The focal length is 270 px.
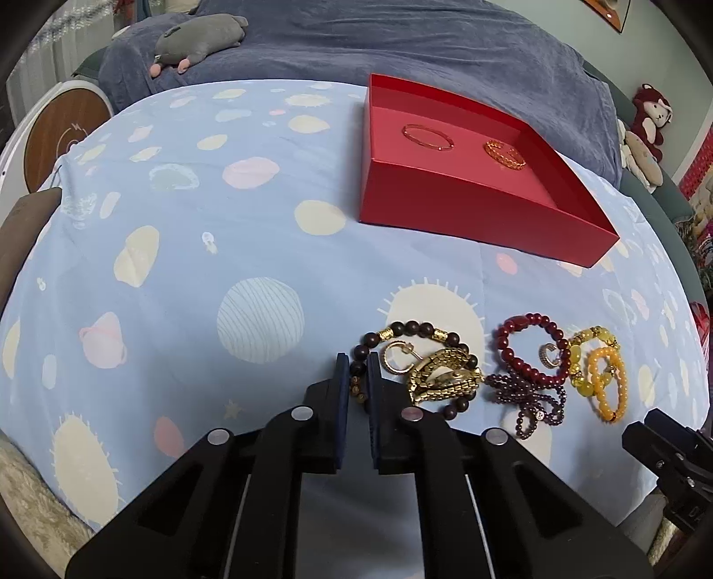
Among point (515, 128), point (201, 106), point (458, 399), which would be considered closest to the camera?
point (458, 399)

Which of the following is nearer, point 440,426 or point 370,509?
point 440,426

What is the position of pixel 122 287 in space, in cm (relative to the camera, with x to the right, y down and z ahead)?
(-14.8, -0.2, 12.6)

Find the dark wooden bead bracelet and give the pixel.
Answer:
[415, 356]

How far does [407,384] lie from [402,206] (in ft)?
0.35

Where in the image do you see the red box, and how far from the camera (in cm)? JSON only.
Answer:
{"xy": [468, 209], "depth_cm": 16.4}

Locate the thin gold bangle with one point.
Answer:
[427, 137]

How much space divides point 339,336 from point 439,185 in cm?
10.3

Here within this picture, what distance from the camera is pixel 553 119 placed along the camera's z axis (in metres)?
0.75

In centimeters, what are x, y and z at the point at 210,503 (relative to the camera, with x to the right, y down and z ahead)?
(-3.1, 4.6, 3.9)

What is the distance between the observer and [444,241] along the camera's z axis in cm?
18.4

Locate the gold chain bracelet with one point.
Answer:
[445, 377]

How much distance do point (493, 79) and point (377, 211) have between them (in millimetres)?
1205

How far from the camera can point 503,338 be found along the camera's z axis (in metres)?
0.14

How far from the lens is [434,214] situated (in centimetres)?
16.9

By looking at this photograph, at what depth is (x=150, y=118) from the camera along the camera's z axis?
10.23 inches

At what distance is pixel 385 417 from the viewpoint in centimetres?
7.6

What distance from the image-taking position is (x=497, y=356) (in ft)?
0.47

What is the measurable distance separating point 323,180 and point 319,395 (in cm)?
16.6

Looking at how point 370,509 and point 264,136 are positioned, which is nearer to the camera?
point 370,509

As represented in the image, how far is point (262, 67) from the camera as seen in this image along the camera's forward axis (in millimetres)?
616
